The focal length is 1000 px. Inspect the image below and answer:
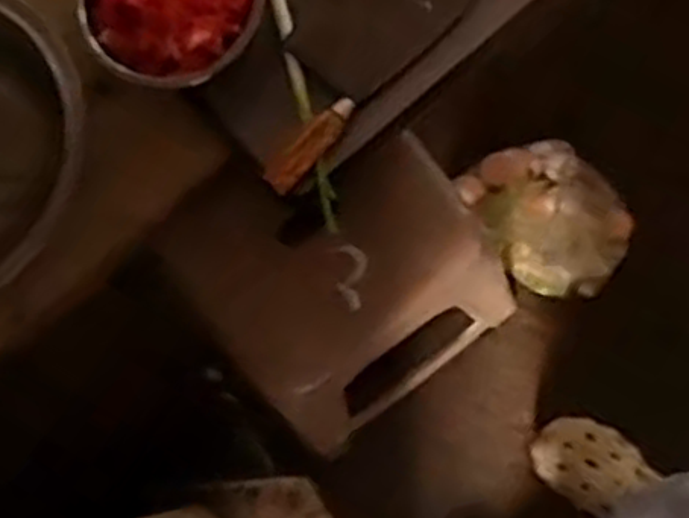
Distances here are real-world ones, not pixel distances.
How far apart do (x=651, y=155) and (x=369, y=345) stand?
2.111ft

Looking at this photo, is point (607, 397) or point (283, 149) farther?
point (607, 397)

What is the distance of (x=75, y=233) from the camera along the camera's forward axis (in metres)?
0.941

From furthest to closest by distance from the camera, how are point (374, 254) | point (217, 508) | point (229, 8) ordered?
1. point (217, 508)
2. point (374, 254)
3. point (229, 8)

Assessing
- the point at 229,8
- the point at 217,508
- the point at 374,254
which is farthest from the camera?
the point at 217,508

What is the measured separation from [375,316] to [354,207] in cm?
11.5

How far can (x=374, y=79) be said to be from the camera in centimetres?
92.2

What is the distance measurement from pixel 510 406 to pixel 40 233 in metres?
0.732

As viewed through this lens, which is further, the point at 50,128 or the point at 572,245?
the point at 572,245

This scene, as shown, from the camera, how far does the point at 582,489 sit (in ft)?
4.274

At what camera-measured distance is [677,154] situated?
1453mm

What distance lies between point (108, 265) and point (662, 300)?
844 millimetres

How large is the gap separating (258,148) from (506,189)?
515mm

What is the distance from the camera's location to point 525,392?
1398 millimetres

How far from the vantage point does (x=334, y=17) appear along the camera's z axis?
934 millimetres

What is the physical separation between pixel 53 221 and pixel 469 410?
0.688 meters

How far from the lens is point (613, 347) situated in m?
1.434

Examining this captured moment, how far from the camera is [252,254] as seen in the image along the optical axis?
0.999 metres

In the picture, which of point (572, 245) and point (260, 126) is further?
point (572, 245)

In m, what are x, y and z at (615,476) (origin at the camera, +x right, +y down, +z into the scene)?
(0.348, 0.278, 1.292)

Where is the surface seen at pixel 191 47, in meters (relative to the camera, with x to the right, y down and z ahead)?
(-0.136, -0.188, 0.885)

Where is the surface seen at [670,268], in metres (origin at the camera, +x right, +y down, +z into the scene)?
(0.473, 0.013, 1.459)

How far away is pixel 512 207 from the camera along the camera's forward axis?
4.400 ft
